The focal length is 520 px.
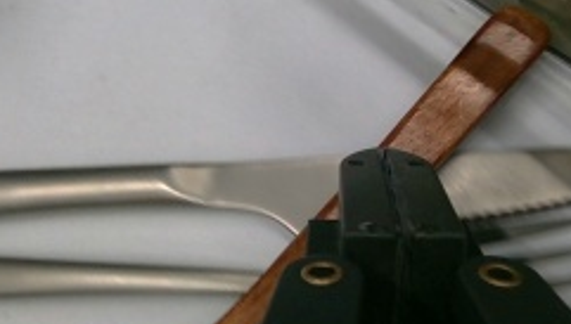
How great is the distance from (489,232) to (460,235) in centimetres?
3.8

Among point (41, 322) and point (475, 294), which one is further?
point (41, 322)

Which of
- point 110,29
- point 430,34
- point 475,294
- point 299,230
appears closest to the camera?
point 475,294

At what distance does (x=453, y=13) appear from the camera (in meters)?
0.14

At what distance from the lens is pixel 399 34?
5.57 inches

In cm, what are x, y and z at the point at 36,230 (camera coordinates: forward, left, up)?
(13.5, 6.2, -1.7)

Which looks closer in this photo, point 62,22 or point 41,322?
point 41,322

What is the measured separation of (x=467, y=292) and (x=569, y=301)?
55 mm

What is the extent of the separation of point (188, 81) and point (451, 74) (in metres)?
0.07

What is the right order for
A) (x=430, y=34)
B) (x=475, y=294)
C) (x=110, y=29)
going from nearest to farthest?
1. (x=475, y=294)
2. (x=430, y=34)
3. (x=110, y=29)

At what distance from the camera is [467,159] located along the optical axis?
0.12 m

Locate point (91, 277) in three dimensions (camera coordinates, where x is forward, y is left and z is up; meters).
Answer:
(0.126, 0.045, -0.027)

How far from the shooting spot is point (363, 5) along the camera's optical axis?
0.15m

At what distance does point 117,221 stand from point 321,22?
0.08m

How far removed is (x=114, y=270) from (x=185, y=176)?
0.090 feet

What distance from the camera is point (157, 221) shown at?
0.426ft

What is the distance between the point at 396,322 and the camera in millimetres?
73

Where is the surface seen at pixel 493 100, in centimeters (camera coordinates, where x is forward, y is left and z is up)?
(11.8, -4.9, 1.5)

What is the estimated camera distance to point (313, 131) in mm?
133

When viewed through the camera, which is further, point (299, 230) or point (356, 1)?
point (356, 1)

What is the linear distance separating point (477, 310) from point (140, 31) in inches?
5.31

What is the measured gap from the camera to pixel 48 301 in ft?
0.42

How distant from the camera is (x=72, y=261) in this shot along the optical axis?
0.13 meters
